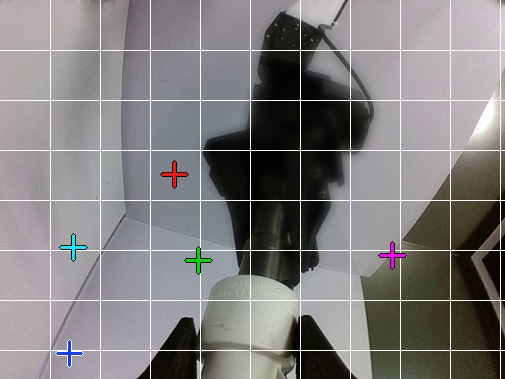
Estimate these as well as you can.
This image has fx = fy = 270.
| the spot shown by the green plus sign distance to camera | 890 mm. |
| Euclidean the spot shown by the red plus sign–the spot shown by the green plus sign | 310 mm. |
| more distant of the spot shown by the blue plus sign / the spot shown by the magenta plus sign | The spot shown by the magenta plus sign. |
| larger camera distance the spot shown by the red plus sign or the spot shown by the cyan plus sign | The spot shown by the red plus sign. |
